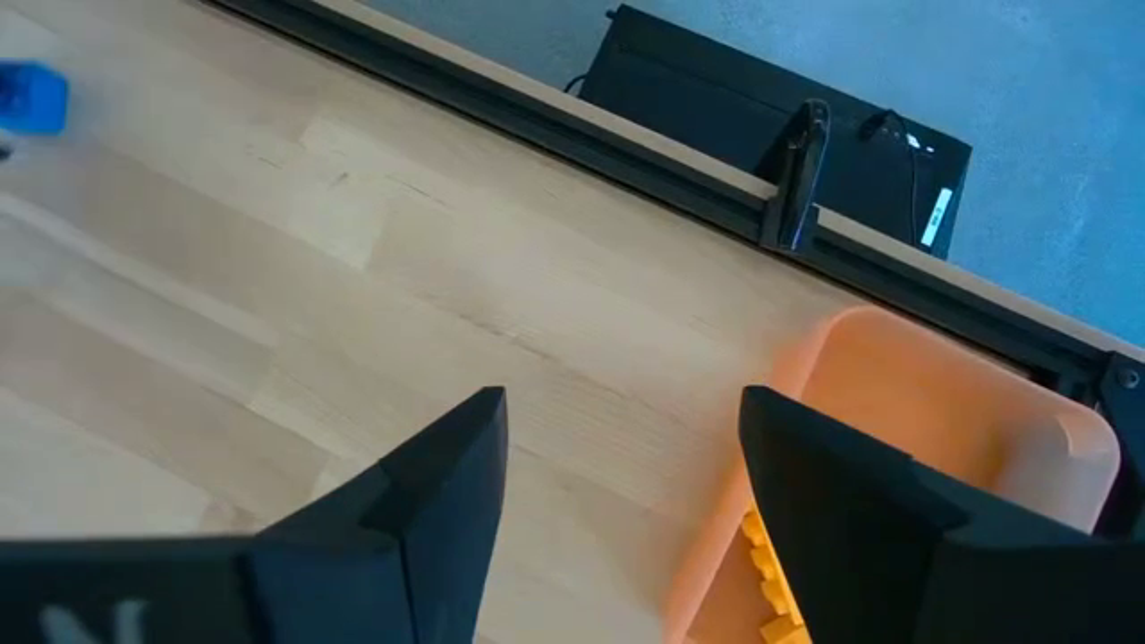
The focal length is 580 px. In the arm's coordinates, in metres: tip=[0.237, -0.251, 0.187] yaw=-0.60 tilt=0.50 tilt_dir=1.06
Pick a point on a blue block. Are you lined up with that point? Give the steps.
Blue block: at (33, 88)
Spot straight below the gripper: (607, 408)
Error right in the image ≈ -0.314 m
Error up in the image ≈ 0.174 m
Image right, in the arm's axes = (cos(yaw), sin(yaw)) = (cos(-0.60), sin(-0.60)) = (0.825, -0.565)
Image up, in the arm's axes = (-sin(yaw), cos(yaw)) = (0.565, 0.825)
Move = error right · image right + error up · image up = -0.314 · (0.825, -0.565) + 0.174 · (0.565, 0.825) = (-0.161, 0.321) m
Target = tip + move = (0.237, -0.251) + (-0.161, 0.321) = (0.076, 0.070) m
Length of the move = √((-0.161)² + 0.321²) = 0.359 m
Lined up (within 0.02 m)? 0.359 ≥ 0.02, so no
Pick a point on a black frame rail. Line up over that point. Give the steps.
Black frame rail: at (1092, 374)
Spot straight below the gripper: (607, 408)
Error right in the image ≈ 0.243 m
Error up in the image ≈ 0.016 m
Image right, in the arm's axes = (cos(yaw), sin(yaw)) = (cos(-0.60), sin(-0.60)) = (0.825, -0.565)
Image up, in the arm's axes = (-sin(yaw), cos(yaw)) = (0.565, 0.825)
Move = error right · image right + error up · image up = 0.243 · (0.825, -0.565) + 0.016 · (0.565, 0.825) = (0.210, -0.124) m
Target = tip + move = (0.237, -0.251) + (0.210, -0.124) = (0.447, -0.375) m
Length of the move = √(0.210² + (-0.124)²) = 0.244 m
Lined up before moving (within 0.02 m)? 0.244 ≥ 0.02, so no
